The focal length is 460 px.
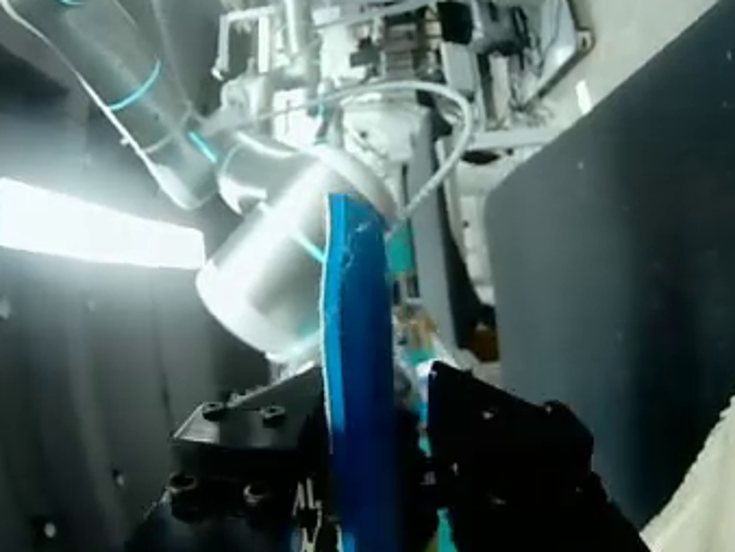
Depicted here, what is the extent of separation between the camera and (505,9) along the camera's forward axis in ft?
6.25

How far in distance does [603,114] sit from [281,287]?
0.876 ft

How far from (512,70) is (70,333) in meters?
3.29

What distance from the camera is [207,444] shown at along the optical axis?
80 mm

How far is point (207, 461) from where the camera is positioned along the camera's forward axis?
0.08 metres

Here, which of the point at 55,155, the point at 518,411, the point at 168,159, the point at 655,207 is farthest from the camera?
the point at 55,155

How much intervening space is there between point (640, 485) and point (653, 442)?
0.145 ft

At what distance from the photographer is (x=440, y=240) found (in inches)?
52.28

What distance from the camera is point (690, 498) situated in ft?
0.41

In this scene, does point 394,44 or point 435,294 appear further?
point 394,44

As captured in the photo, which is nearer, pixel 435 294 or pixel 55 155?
pixel 435 294

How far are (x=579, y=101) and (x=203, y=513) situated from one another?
1.98 m

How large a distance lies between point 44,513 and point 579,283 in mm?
3430

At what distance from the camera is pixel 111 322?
127.70 inches

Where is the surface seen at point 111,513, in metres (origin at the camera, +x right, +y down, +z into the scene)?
(-2.058, 2.024, 2.971)

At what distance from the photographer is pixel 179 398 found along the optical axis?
4278 millimetres

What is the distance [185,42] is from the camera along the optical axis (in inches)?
160.47

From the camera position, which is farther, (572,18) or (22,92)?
(22,92)

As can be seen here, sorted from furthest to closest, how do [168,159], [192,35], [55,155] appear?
1. [192,35]
2. [55,155]
3. [168,159]

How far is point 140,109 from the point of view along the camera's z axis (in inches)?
19.98

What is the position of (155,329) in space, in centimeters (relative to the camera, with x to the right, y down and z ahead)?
(-193.9, 54.0, 391.0)

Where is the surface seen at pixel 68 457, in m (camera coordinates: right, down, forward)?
(-2.107, 1.379, 2.594)

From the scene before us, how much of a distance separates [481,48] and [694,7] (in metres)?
1.37
